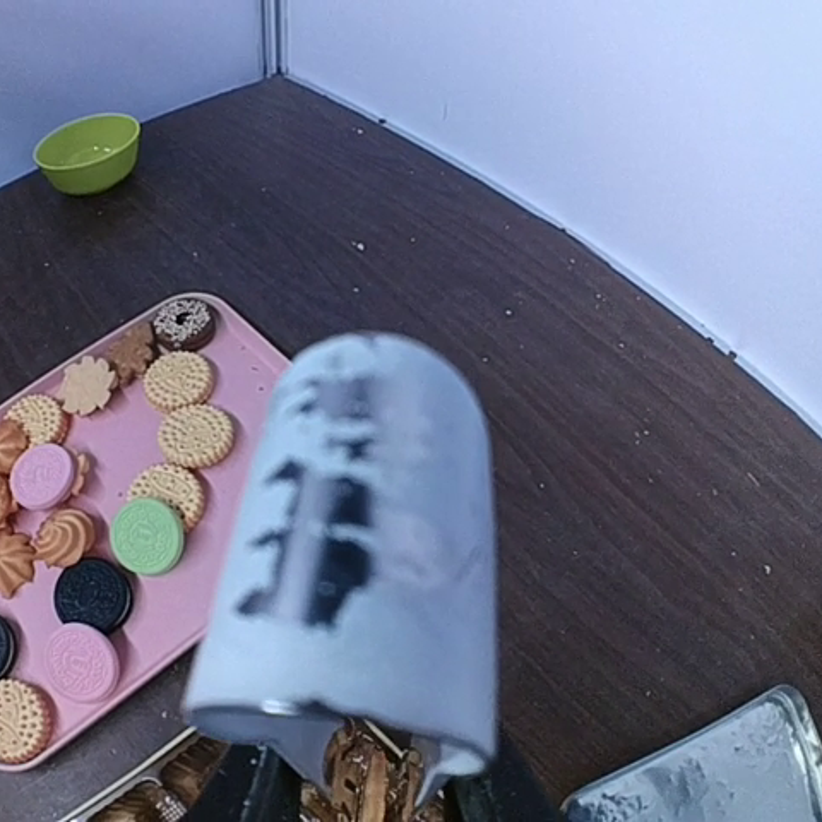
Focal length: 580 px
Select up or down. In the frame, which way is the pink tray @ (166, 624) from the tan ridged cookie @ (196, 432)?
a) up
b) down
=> b) down
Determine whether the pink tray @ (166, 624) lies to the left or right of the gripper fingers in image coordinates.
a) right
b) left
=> b) left
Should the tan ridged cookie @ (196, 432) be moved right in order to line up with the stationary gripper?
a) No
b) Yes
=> b) Yes
